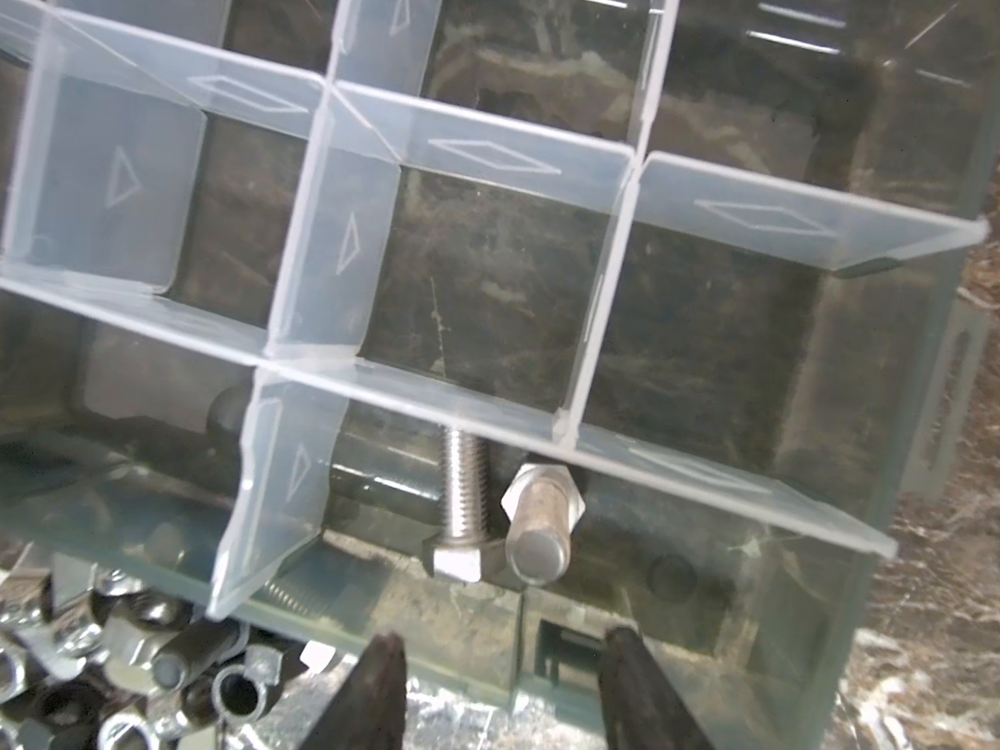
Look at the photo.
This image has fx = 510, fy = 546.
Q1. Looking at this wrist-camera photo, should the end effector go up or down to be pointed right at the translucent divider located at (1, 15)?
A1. Camera frame says up.

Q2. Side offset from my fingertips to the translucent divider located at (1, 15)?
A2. It comes to 13.7 centimetres to the left.

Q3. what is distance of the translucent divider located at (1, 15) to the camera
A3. About 14.0 centimetres from the camera.

